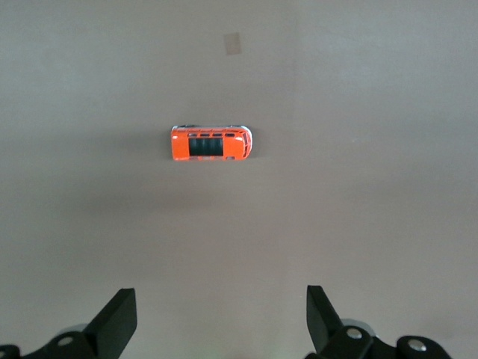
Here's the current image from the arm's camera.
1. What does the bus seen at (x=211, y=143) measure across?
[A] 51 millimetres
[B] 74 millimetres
[A]
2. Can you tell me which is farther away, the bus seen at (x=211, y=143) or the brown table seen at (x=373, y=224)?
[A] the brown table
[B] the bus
[A]
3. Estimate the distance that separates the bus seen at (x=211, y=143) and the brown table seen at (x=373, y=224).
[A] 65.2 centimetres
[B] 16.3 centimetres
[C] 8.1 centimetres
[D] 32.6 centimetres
[D]
